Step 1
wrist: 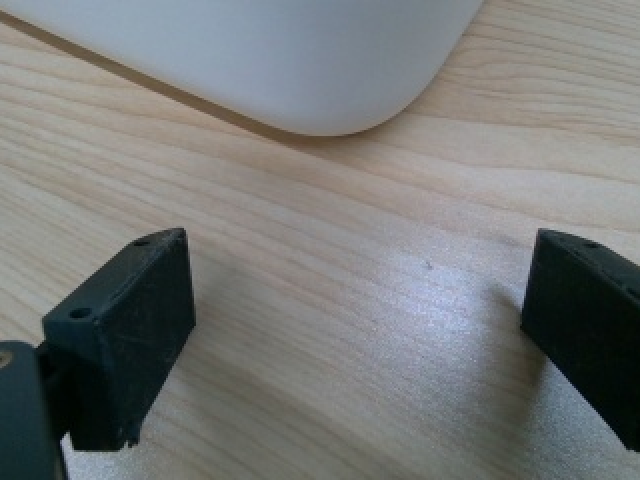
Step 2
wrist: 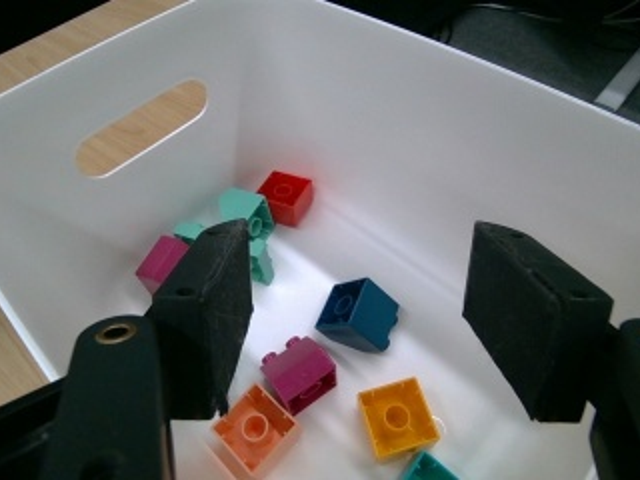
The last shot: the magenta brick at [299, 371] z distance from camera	22 cm
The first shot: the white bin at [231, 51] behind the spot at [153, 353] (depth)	3 cm
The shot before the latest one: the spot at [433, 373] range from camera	10 cm
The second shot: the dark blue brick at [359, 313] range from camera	24 cm
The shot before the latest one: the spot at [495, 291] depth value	11 cm
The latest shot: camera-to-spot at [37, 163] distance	20 cm
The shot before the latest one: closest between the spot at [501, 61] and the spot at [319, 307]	The spot at [319, 307]
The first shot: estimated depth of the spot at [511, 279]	11 cm
